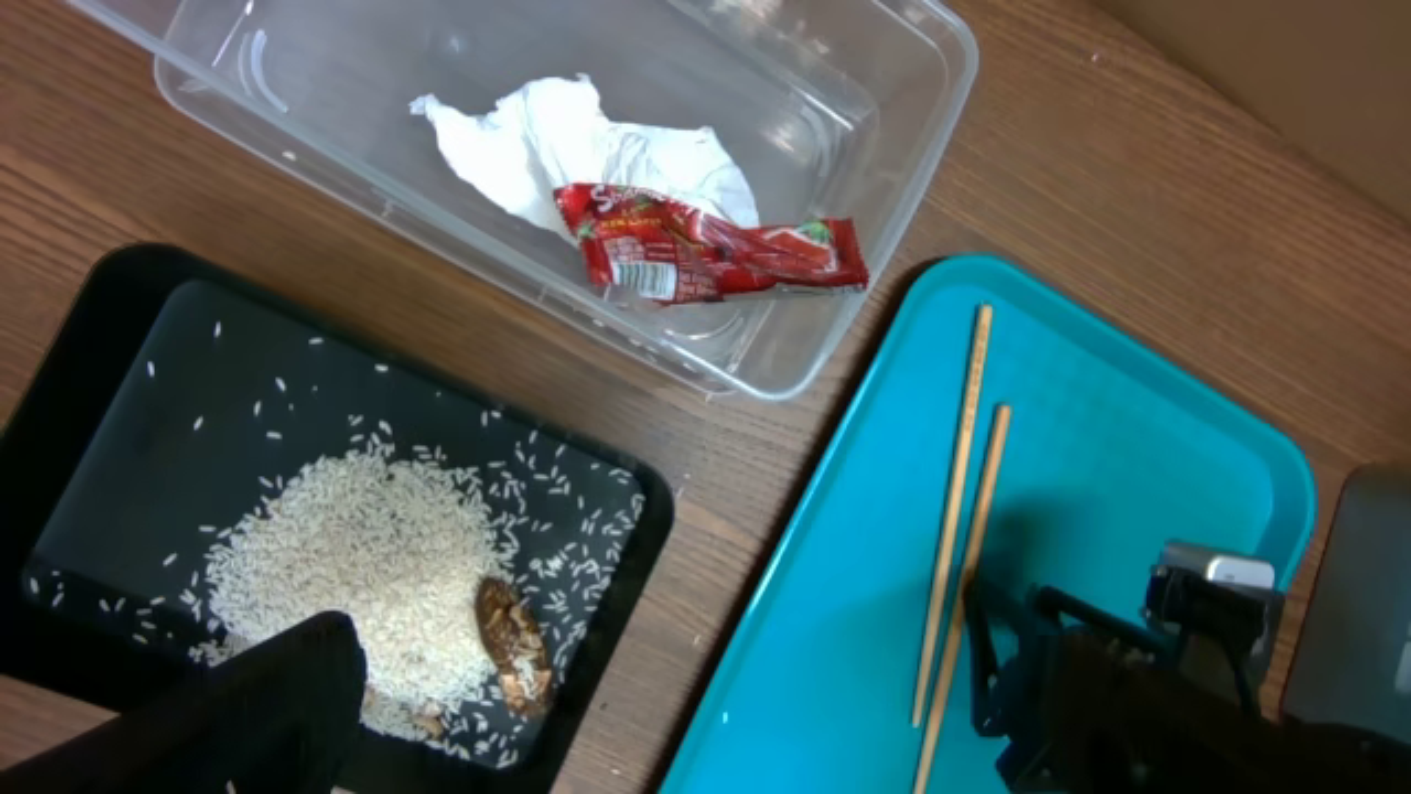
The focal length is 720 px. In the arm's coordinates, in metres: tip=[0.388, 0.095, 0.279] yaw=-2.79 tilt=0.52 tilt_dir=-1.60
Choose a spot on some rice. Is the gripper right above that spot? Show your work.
Rice: pixel (369, 543)
Where the gripper would land: (593, 473)
Error right in the picture ≈ -0.108 m
Error up in the picture ≈ -0.033 m
Picture right, in the arm's axes = (cos(yaw), sin(yaw)) = (cos(-2.79), sin(-2.79)) = (-0.939, -0.344)
Picture up, in the arm's axes = (-sin(yaw), cos(yaw)) = (0.344, -0.939)
Move = error right × picture right + error up × picture up = -0.108 × (-0.939, -0.344) + (-0.033) × (0.344, -0.939) = (0.090, 0.068) m
Target = tip + move = (0.388, 0.095) + (0.090, 0.068) = (0.478, 0.163) m
Length of the move = √(0.090² + 0.068²) = 0.113 m
Lined up (within 0.02 m)? 0.113 ≥ 0.02, so no
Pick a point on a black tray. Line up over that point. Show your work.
Black tray: pixel (95, 417)
Where the gripper would land: (593, 473)
Error right in the picture ≈ -0.227 m
Error up in the picture ≈ 0.027 m
Picture right, in the arm's axes = (cos(yaw), sin(yaw)) = (cos(-2.79), sin(-2.79)) = (-0.939, -0.344)
Picture up, in the arm's axes = (-sin(yaw), cos(yaw)) = (0.344, -0.939)
Move = error right × picture right + error up × picture up = -0.227 × (-0.939, -0.344) + 0.027 × (0.344, -0.939) = (0.222, 0.053) m
Target = tip + move = (0.388, 0.095) + (0.222, 0.053) = (0.610, 0.148) m
Length of the move = √(0.222² + 0.053²) = 0.228 m
Lined up already (within 0.02 m)? 0.228 ≥ 0.02, so no
